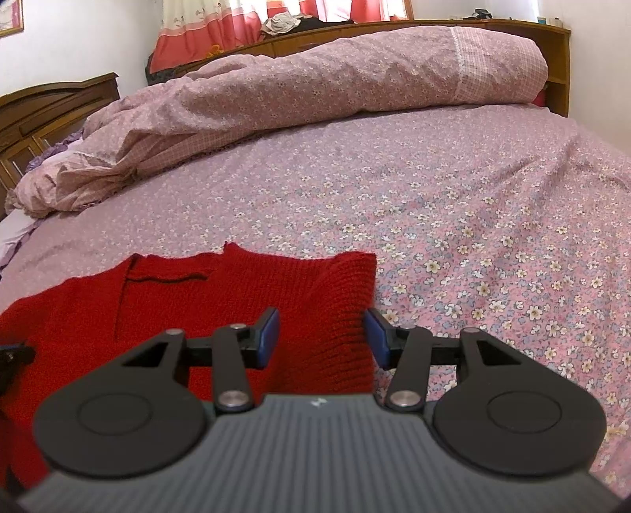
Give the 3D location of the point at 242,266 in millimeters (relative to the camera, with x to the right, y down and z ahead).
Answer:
(-65, 20, 244)

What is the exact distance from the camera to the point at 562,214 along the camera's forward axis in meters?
0.21

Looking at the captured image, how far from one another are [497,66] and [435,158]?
38.9 centimetres

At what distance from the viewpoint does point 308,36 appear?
1.80 meters

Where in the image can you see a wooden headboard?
(59, 102)

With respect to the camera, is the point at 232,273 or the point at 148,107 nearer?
the point at 232,273

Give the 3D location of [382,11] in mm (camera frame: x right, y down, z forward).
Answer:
(513, -1891, 1822)

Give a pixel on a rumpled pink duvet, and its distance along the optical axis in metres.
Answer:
(315, 87), 0.518 metres

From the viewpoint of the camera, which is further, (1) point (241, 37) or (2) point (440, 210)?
(1) point (241, 37)

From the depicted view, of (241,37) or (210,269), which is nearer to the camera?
(210,269)

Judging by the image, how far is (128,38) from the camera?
5.345ft

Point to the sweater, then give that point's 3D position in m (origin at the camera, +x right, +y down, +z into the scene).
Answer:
[236,300], at (-0.064, 0.044, 0.219)

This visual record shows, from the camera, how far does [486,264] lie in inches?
7.68

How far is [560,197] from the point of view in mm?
234

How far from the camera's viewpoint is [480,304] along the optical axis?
174 mm

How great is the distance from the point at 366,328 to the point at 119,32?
9.185 ft

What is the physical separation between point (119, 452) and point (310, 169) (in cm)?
40.2

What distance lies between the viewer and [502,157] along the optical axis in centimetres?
32.7

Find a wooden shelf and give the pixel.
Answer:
[555, 50]

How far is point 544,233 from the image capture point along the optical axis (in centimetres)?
20.4

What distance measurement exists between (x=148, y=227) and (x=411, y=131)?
0.45 m
